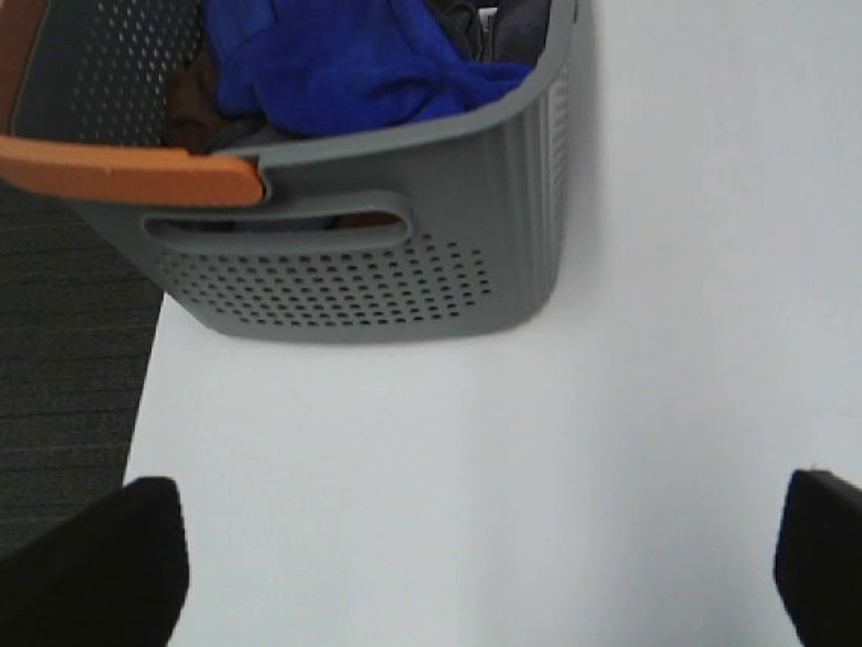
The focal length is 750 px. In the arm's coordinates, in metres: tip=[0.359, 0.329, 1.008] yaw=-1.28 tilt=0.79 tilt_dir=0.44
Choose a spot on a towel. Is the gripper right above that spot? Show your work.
Towel: at (341, 59)
Spot straight below the gripper: (551, 621)
Gap right in the image ≈ -0.116 m
Gap up in the image ≈ 0.317 m
Image right, in the arm's axes = (cos(yaw), sin(yaw)) = (cos(-1.28), sin(-1.28)) = (0.287, -0.958)
Image up, in the arm's axes = (-sin(yaw), cos(yaw)) = (0.958, 0.287)
Move = gap right × image right + gap up × image up = -0.116 × (0.287, -0.958) + 0.317 × (0.958, 0.287) = (0.270, 0.202) m
Goal = tip + move = (0.359, 0.329) + (0.270, 0.202) = (0.629, 0.531) m
Length of the move = √(0.270² + 0.202²) = 0.337 m
Lined up (within 0.02 m)? 0.337 ≥ 0.02, so no
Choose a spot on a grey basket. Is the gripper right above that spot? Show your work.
Grey basket: at (379, 259)
Spot straight below the gripper: (551, 621)
Gap right in the image ≈ -0.073 m
Gap up in the image ≈ 0.156 m
Image right, in the arm's axes = (cos(yaw), sin(yaw)) = (cos(-1.28), sin(-1.28)) = (0.287, -0.958)
Image up, in the arm's axes = (-sin(yaw), cos(yaw)) = (0.958, 0.287)
Move = gap right × image right + gap up × image up = -0.073 × (0.287, -0.958) + 0.156 × (0.958, 0.287) = (0.128, 0.115) m
Goal = tip + move = (0.359, 0.329) + (0.128, 0.115) = (0.487, 0.444) m
Length of the move = √(0.128² + 0.115²) = 0.172 m
Lined up (within 0.02 m)? 0.172 ≥ 0.02, so no
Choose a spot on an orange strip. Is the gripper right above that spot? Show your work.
Orange strip: at (131, 170)
Spot straight below the gripper: (551, 621)
Gap right in the image ≈ -0.149 m
Gap up in the image ≈ 0.152 m
Image right, in the arm's axes = (cos(yaw), sin(yaw)) = (cos(-1.28), sin(-1.28)) = (0.287, -0.958)
Image up, in the arm's axes = (-sin(yaw), cos(yaw)) = (0.958, 0.287)
Move = gap right × image right + gap up × image up = -0.149 × (0.287, -0.958) + 0.152 × (0.958, 0.287) = (0.103, 0.186) m
Goal = tip + move = (0.359, 0.329) + (0.103, 0.186) = (0.462, 0.515) m
Length of the move = √(0.103² + 0.186²) = 0.213 m
Lined up (within 0.02 m)? 0.213 ≥ 0.02, so no
